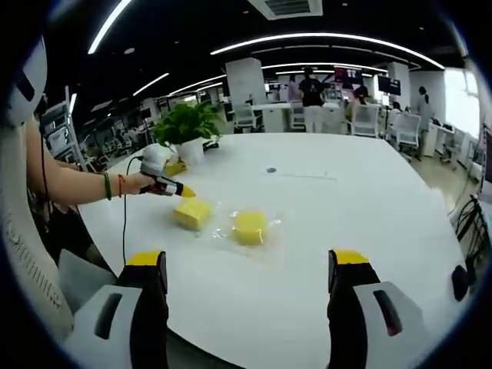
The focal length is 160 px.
Who's farther from the camera here, the small yellow box seen at column 250, row 223 or the potted plant? Answer in JSON.
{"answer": "potted plant"}
Exceeds 30 mm in width: the small yellow box seen at column 250, row 223? Answer in JSON.
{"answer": true}
